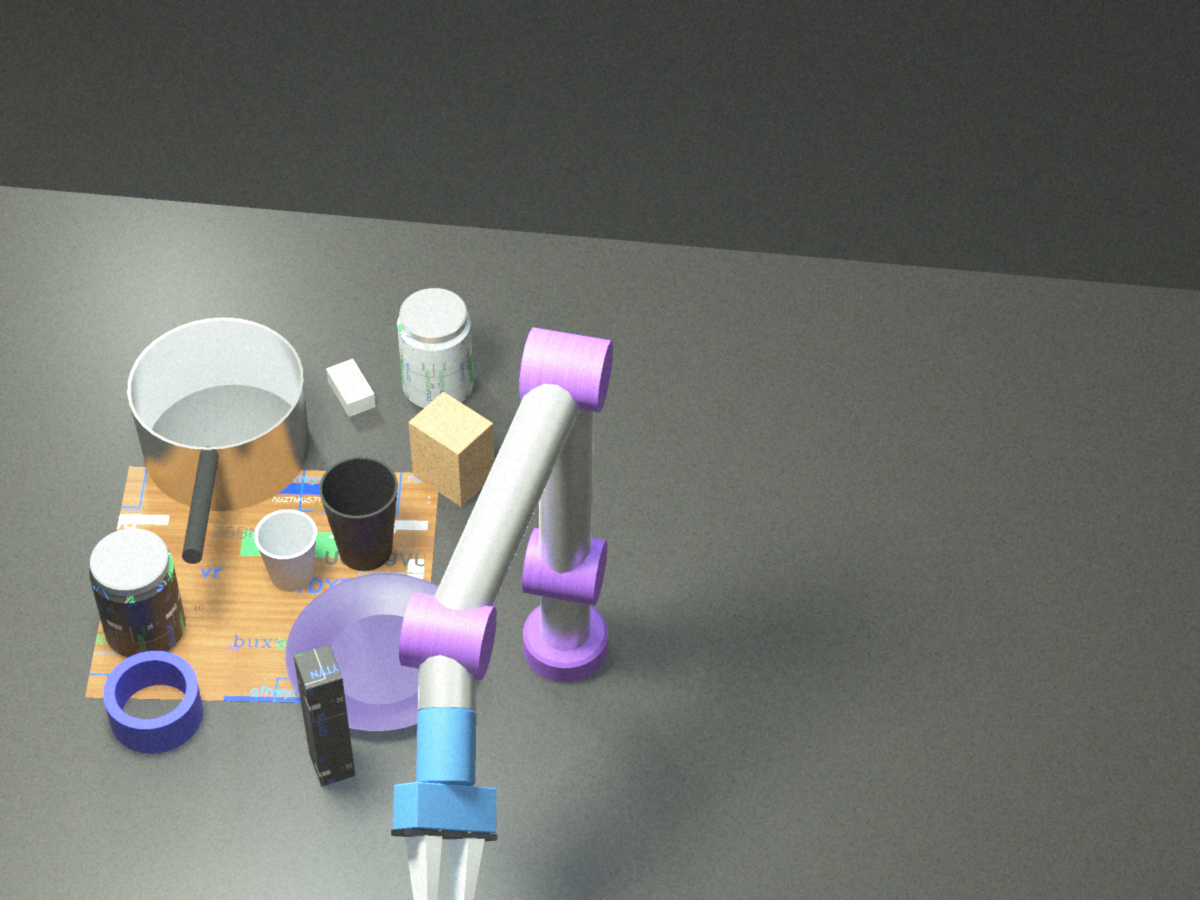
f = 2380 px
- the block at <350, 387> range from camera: 9 ft
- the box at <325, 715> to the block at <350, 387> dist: 2 ft
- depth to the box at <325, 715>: 8 ft
